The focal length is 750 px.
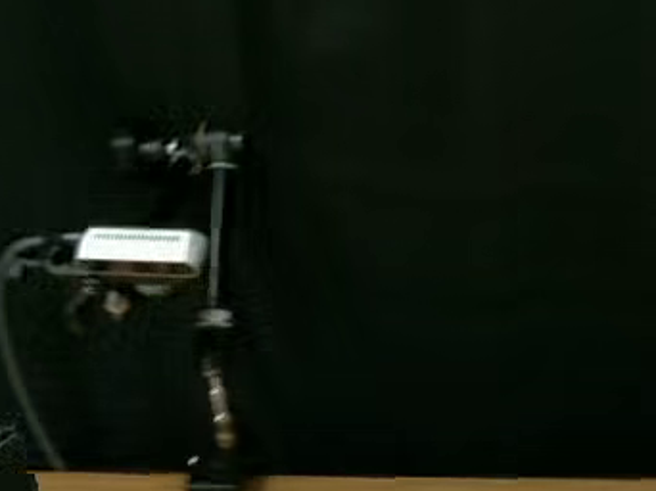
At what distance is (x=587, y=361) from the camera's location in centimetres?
68.7

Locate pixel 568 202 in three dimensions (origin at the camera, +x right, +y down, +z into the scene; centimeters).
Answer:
(20.7, -3.7, 62.7)

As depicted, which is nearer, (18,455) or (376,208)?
(18,455)

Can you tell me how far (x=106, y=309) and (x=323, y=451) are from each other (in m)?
0.292

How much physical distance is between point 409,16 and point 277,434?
434 mm

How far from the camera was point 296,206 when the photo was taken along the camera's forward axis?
2.190 ft

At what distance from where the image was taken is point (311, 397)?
74.9 cm

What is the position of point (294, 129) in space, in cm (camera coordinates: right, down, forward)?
(-2.8, -10.0, 64.0)

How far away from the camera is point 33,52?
2.126 feet

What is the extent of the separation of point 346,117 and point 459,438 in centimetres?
34.0

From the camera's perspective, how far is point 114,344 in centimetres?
75.0

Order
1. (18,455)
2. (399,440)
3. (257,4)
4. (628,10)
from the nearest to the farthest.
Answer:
(18,455) → (628,10) → (257,4) → (399,440)

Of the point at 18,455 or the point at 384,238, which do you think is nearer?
the point at 18,455

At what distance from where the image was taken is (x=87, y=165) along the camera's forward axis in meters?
0.682

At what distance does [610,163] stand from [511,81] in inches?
4.37

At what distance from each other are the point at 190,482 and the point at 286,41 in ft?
1.228

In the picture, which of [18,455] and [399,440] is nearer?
[18,455]

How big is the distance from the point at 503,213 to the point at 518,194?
22 millimetres

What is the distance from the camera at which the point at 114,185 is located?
685 mm

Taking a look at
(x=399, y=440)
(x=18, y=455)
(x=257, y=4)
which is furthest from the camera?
(x=399, y=440)

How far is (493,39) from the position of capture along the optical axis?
582 millimetres

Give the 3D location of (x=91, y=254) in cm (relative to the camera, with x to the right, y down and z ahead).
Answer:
(-15.1, 0.5, 49.2)

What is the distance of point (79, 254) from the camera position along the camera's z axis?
1.621ft
